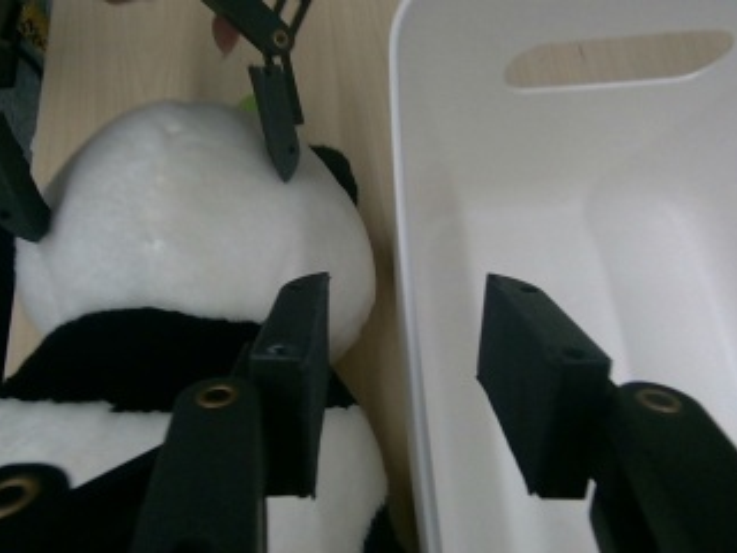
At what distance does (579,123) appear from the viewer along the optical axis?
0.229 metres

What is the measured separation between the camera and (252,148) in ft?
0.607

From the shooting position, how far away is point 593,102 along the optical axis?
8.56 inches

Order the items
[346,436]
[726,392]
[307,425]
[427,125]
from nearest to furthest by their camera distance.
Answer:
[307,425], [346,436], [427,125], [726,392]

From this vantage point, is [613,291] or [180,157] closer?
[180,157]

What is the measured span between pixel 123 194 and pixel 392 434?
0.526 ft

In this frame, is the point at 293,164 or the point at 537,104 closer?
the point at 293,164

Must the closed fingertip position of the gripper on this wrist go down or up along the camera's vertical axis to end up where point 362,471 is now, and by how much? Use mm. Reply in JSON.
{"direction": "down", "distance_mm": 56}

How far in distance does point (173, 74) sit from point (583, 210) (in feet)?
0.855

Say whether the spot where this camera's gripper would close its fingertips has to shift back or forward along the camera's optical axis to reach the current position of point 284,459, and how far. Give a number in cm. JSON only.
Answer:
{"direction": "back", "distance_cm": 3.8}

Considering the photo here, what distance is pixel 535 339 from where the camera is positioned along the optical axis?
77mm

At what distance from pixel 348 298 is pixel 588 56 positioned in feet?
0.788

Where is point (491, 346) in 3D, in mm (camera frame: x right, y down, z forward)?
(23, 13, 95)

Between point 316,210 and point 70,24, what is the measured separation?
0.275 m

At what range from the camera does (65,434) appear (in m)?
0.125

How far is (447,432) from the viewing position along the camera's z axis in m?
0.244

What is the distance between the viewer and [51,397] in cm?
13.6

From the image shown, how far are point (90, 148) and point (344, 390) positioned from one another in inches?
4.92

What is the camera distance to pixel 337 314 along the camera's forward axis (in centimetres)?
18.8

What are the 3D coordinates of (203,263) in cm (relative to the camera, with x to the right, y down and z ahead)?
(-5.2, -0.4, 15.6)

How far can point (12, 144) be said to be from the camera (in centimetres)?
15.5

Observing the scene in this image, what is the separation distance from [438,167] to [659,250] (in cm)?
12.9

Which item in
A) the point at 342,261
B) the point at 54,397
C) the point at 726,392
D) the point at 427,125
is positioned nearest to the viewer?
the point at 54,397

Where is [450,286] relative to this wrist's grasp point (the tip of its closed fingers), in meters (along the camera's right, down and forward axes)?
(0.037, -0.001, 0.152)

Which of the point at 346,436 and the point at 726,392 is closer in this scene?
the point at 346,436

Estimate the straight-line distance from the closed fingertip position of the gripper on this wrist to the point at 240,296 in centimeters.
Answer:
6.5

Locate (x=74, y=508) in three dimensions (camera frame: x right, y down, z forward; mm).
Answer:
(-32, 25, 53)
